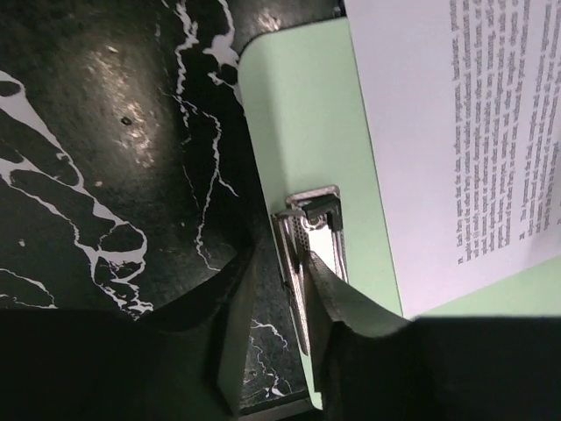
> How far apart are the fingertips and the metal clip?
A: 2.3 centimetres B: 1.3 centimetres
A
